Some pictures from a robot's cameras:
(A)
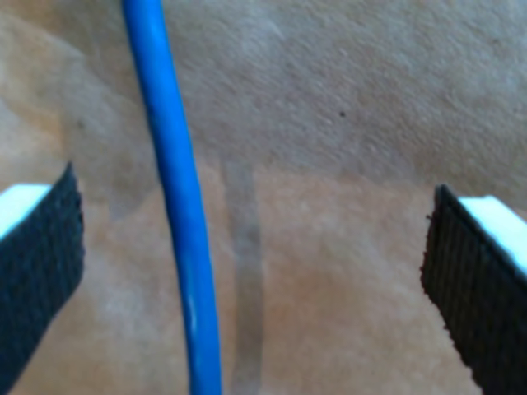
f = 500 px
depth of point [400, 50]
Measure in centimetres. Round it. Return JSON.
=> {"value_cm": 14}
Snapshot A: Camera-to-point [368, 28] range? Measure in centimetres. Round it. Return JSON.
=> {"value_cm": 14}
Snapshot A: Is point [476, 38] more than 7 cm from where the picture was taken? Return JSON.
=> {"value": true}
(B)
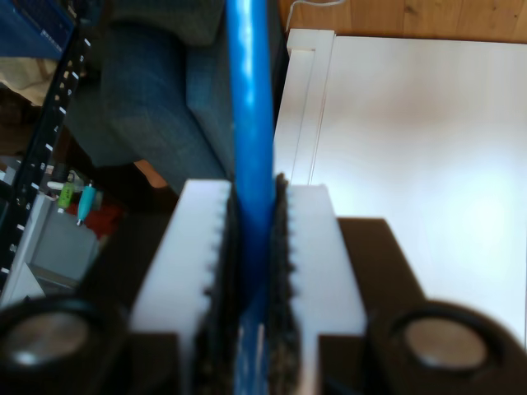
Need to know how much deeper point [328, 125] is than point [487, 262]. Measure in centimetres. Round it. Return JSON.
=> {"value_cm": 28}
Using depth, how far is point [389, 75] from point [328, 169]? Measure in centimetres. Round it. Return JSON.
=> {"value_cm": 45}
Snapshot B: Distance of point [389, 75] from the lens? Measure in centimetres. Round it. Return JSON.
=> {"value_cm": 191}
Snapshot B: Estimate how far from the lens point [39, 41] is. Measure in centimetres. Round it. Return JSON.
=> {"value_cm": 52}
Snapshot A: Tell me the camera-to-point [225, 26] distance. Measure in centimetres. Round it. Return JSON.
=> {"value_cm": 14}
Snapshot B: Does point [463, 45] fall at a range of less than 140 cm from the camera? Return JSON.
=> {"value": false}
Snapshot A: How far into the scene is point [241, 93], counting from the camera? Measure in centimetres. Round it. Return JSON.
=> {"value_cm": 15}
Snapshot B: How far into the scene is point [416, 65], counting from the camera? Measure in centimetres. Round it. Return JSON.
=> {"value_cm": 190}
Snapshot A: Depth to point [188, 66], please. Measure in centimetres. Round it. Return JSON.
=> {"value_cm": 15}
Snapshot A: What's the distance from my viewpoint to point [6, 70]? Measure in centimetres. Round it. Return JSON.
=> {"value_cm": 16}
